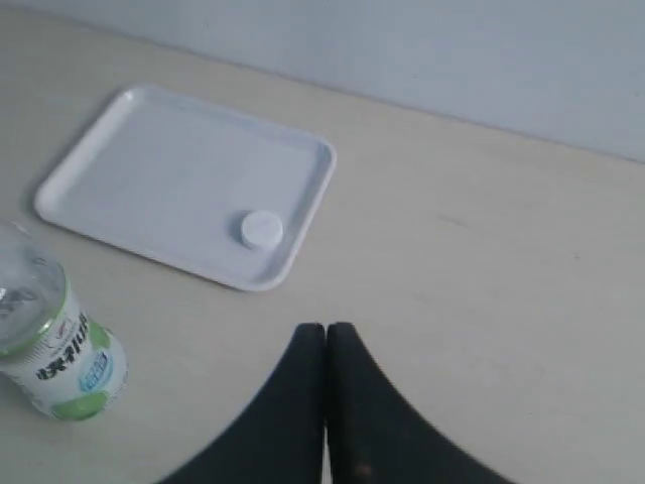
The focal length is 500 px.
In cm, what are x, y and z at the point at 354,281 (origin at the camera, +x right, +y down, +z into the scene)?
(3.1, 5.6, 46.5)

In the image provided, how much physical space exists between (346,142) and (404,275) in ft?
0.568

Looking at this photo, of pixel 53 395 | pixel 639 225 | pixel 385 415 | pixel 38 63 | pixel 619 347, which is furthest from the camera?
pixel 38 63

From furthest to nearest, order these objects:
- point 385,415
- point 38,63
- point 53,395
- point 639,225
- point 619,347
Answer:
point 38,63 > point 639,225 > point 619,347 > point 53,395 > point 385,415

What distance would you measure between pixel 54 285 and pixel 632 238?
0.509 meters

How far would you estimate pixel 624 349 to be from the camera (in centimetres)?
43.6

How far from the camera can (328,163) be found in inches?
21.01

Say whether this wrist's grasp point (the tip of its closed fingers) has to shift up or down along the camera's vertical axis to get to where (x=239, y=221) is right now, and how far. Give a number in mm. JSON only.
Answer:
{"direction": "up", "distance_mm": 34}

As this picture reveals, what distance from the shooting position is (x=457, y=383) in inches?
16.38

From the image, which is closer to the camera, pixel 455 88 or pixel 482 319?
pixel 482 319

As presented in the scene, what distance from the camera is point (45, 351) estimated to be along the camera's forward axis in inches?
11.90

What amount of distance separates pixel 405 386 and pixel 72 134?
0.433 m

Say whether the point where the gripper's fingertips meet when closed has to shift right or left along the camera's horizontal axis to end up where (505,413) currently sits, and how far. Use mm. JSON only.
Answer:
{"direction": "right", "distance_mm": 147}

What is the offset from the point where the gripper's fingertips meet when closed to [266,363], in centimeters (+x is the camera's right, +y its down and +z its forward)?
(-4.8, 8.6, 30.1)

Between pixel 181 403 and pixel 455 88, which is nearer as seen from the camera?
pixel 181 403

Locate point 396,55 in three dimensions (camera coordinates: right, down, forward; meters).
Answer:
(0.081, -0.179, 0.539)

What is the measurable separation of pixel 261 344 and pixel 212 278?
0.255ft

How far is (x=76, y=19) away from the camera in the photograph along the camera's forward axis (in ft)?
2.138

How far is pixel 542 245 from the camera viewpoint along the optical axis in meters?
0.492

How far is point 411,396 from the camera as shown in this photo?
0.409 m

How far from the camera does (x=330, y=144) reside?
1.787ft

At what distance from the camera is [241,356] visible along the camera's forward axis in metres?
0.423

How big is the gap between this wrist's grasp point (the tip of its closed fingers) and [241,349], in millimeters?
323

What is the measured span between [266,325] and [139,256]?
0.140 meters

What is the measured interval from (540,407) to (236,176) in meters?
0.353

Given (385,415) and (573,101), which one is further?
(573,101)

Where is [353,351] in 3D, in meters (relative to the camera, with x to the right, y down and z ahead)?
(0.006, 0.026, 0.100)
